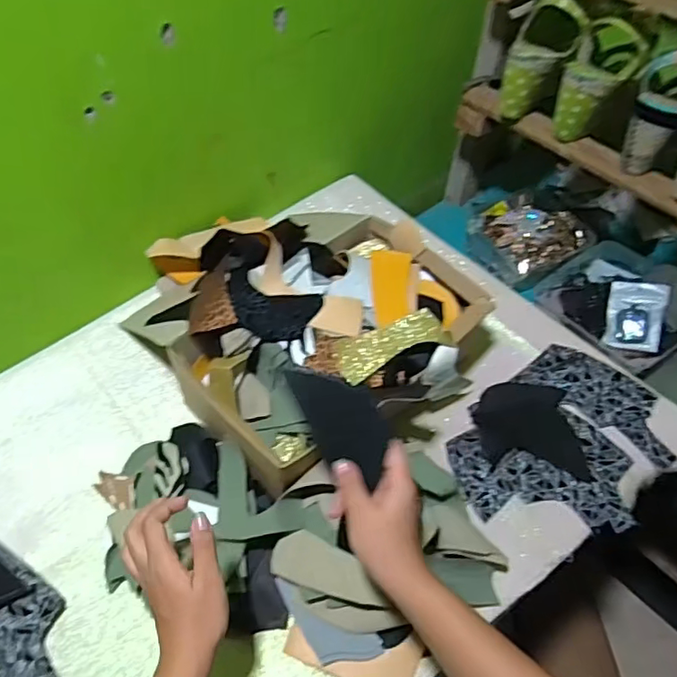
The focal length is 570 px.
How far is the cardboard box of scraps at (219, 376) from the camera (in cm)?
67.4
